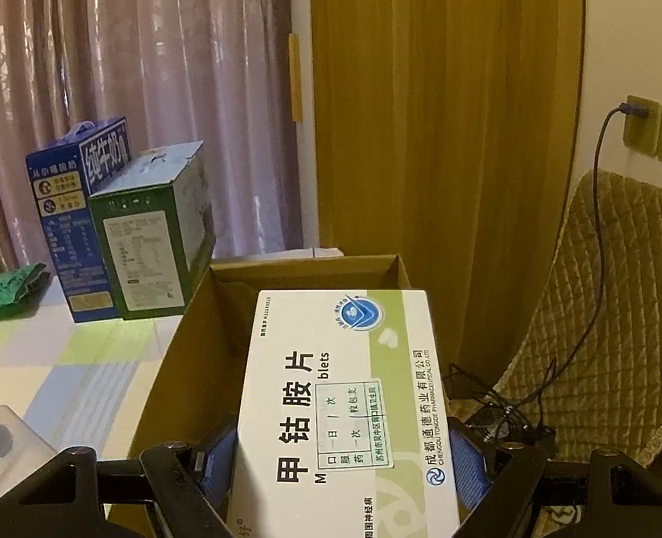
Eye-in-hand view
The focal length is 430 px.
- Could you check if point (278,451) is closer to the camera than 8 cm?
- No
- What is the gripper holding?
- A white and green medicine box
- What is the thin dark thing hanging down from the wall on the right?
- A power cord
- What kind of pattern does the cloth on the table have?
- Large pastel checks
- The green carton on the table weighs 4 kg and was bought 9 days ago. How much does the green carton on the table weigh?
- The green carton weighs 4 kg.
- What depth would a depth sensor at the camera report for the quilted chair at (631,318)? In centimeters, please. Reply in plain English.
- Looking through the camera, the quilted chair at (631,318) is about 54.0 cm away.
